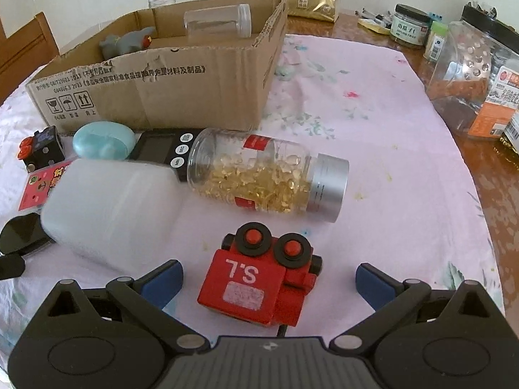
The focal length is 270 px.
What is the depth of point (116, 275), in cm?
14.4
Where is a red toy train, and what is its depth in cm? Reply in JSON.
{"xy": [260, 277], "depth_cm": 12.1}
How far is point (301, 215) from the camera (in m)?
0.17
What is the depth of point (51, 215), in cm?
12.3
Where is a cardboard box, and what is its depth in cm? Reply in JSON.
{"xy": [178, 83], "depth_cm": 17.6}
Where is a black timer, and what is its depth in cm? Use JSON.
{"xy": [168, 146], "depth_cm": 20.0}
